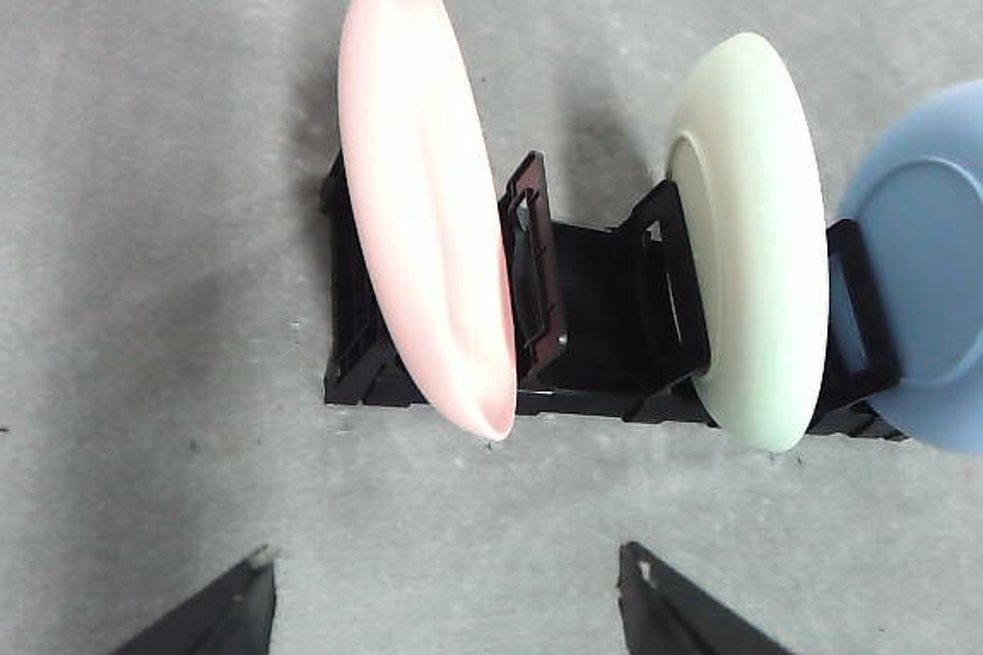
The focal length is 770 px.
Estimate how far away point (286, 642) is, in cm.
32.9
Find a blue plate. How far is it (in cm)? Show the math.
Position in the image: (917, 190)
Endpoints: (911, 112), (911, 435)
Size in pixels = 435 - 112 = 323 px
Actual size ~ 17.5 cm
Depth = focal length * actual size / size in pixels = 770 * 17.5 / 323 = 41.7 cm
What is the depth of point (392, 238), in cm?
23.4
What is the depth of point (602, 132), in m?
0.518
